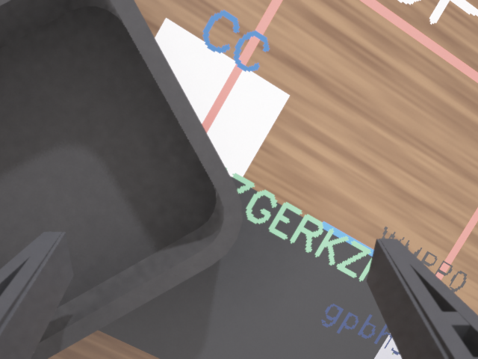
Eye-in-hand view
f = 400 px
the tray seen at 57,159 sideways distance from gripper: Left: 5.4 cm
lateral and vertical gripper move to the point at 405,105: Right: 6.7 cm and up: 2.6 cm
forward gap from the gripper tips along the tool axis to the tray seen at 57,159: 3.3 cm
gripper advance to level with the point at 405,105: 5.6 cm
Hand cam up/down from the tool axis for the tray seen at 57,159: Up
